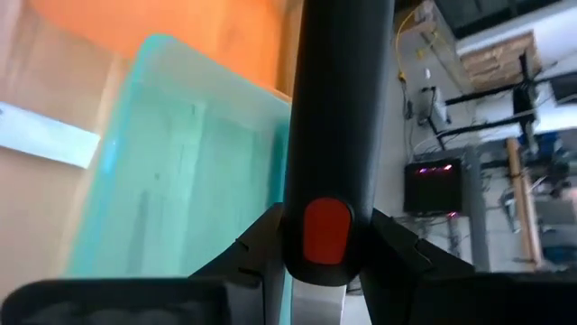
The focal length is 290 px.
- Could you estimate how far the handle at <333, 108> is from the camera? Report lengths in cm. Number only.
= 7.4
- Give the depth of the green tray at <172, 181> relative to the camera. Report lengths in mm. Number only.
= 260
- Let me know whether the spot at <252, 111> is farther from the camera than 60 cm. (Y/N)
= N
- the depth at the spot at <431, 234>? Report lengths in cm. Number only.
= 271.3
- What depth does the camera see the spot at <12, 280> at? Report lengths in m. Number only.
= 0.179
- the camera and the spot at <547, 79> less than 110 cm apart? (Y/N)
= N
